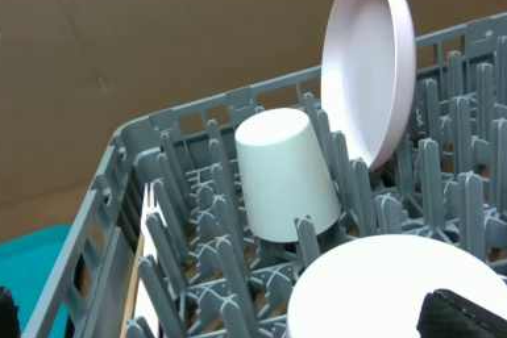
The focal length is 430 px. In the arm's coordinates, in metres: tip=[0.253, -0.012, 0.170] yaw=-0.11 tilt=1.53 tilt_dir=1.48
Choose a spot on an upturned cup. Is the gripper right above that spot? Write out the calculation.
Upturned cup: at (286, 176)
Where the gripper would land: below the picture
Error right in the picture ≈ 0.023 m
Error up in the picture ≈ 0.196 m
Picture right, in the arm's axes = (cos(yaw), sin(yaw)) = (cos(-0.11), sin(-0.11)) = (0.994, -0.110)
Picture up, in the arm's axes = (-sin(yaw), cos(yaw)) = (0.110, 0.994)
Move = error right · picture right + error up · picture up = 0.023 · (0.994, -0.110) + 0.196 · (0.110, 0.994) = (0.044, 0.192) m
New position = tip + move = (0.253, -0.012) + (0.044, 0.192) = (0.297, 0.180) m
Distance to move = √(0.044² + 0.192²) = 0.197 m
Lined up (within 0.02 m)? 0.197 ≥ 0.02, so no
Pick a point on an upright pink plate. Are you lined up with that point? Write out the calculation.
Upright pink plate: at (370, 58)
Where the gripper would land: below the picture
Error right in the picture ≈ 0.124 m
Error up in the picture ≈ 0.323 m
Picture right, in the arm's axes = (cos(yaw), sin(yaw)) = (cos(-0.11), sin(-0.11)) = (0.994, -0.110)
Picture up, in the arm's axes = (-sin(yaw), cos(yaw)) = (0.110, 0.994)
Move = error right · picture right + error up · picture up = 0.124 · (0.994, -0.110) + 0.323 · (0.110, 0.994) = (0.159, 0.307) m
New position = tip + move = (0.253, -0.012) + (0.159, 0.307) = (0.412, 0.295) m
Distance to move = √(0.159² + 0.307²) = 0.346 m
Lined up (within 0.02 m)? 0.346 ≥ 0.02, so no
